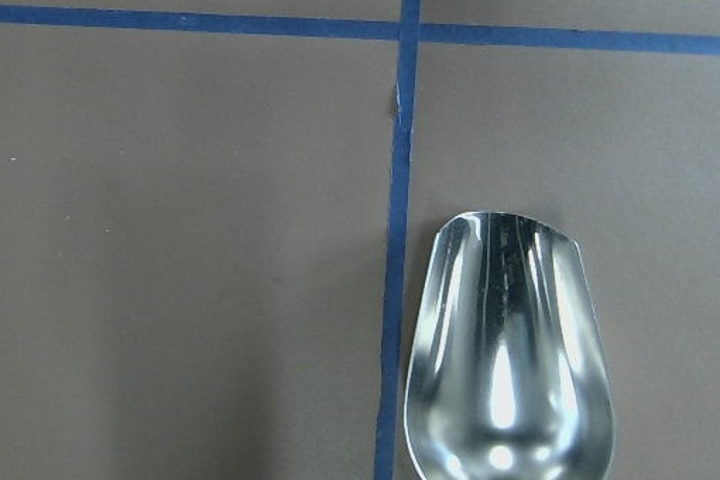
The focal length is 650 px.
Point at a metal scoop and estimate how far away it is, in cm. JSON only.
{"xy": [508, 417], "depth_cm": 32.6}
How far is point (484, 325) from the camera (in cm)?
33.4
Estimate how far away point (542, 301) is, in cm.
33.1
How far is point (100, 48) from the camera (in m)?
0.36
